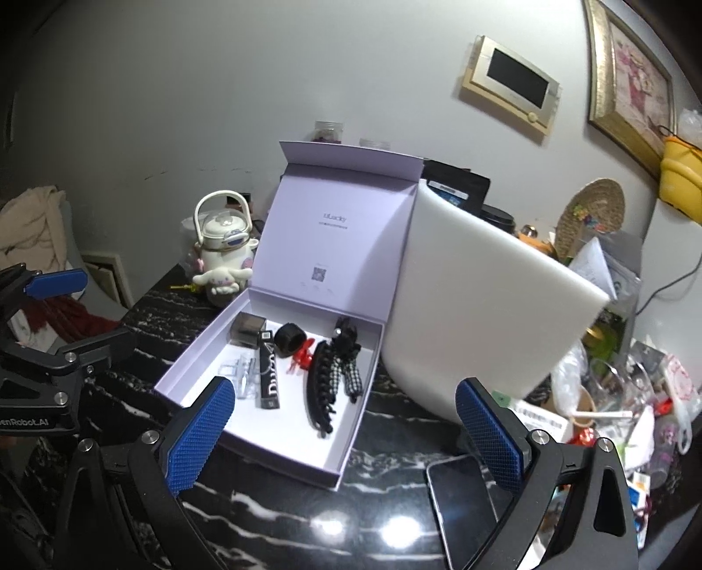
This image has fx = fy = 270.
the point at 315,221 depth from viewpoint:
40.1 centimetres
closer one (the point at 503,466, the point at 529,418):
the point at 503,466
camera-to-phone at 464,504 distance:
21.5 centimetres
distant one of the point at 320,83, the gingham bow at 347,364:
the point at 320,83
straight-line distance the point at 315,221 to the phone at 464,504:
43.4 centimetres
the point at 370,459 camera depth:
26.9 centimetres
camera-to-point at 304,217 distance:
40.4 centimetres
